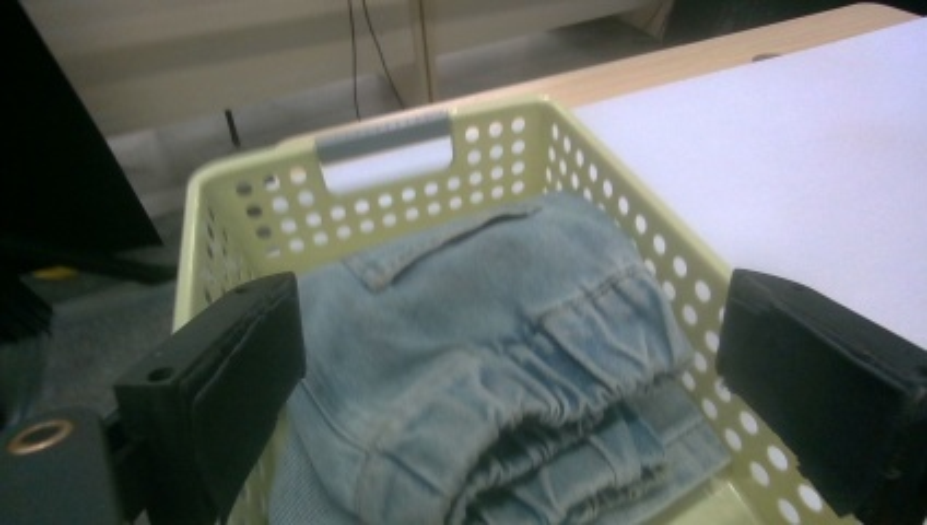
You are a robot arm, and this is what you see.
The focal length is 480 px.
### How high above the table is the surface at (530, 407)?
about 0.071 m

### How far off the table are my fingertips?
about 0.138 m

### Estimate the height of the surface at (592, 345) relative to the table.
about 0.065 m

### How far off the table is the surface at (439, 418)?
about 0.069 m

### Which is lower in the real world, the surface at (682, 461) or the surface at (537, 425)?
the surface at (682, 461)

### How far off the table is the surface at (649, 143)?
about 0.000 m

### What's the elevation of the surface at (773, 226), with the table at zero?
about 0.000 m

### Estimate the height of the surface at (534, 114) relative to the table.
about 0.074 m

